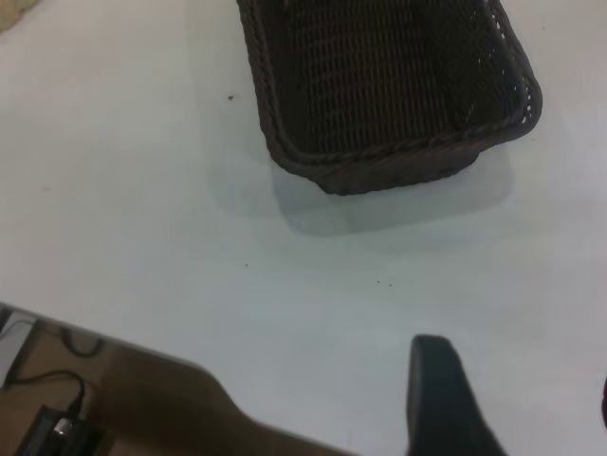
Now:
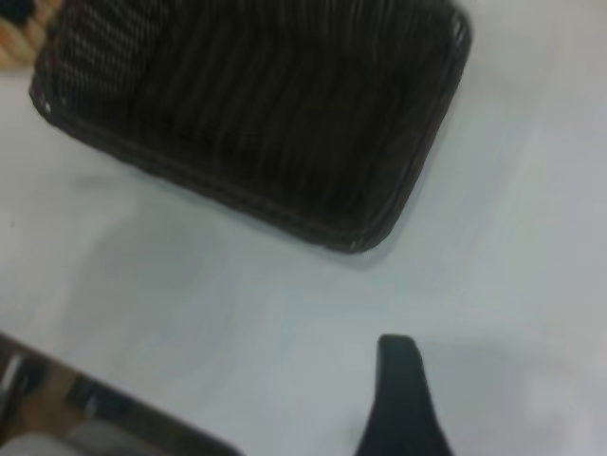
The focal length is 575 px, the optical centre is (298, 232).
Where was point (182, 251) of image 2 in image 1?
[133, 186]
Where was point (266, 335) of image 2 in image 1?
[223, 256]
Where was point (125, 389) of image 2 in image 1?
[68, 323]
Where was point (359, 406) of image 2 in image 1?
[325, 313]
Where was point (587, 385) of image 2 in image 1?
[547, 270]
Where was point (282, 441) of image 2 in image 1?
[245, 356]
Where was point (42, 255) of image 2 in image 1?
out of view
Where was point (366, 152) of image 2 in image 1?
[313, 88]
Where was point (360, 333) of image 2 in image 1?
[320, 245]
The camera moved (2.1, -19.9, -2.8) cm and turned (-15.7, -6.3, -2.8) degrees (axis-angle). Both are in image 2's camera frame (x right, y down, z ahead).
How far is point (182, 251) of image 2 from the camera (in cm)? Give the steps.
Same point in image 1: (133, 186)
Lens distortion: small
With the camera's turn undone = (133, 186) rotated by (15.7, 6.3, 2.8) degrees = (198, 16)
Disparity in y = 16 - 251 = -235 px
Pixels from centre = 16 - 232 = -216 px
Depth = (focal length × move down - pixels from centre × move ahead) / disparity = (575 × (-19.9) - (-216) × (-2.8)) / (-235) = (-11442.5 - 604.8) / (-235) = -12047.3 / (-235) = 51.3 cm
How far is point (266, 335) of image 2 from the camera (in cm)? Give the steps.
Same point in image 1: (223, 256)
Lens distortion: small
With the camera's turn undone = (223, 256) rotated by (15.7, 6.3, 2.8) degrees = (289, 94)
Disparity in y = 94 - 335 = -241 px
Pixels from centre = 94 - 232 = -138 px
Depth = (focal length × move down - pixels from centre × move ahead) / disparity = (575 × (-19.9) - (-138) × (-2.8)) / (-241) = (-11442.5 - 386.4) / (-241) = -11828.9 / (-241) = 49.1 cm
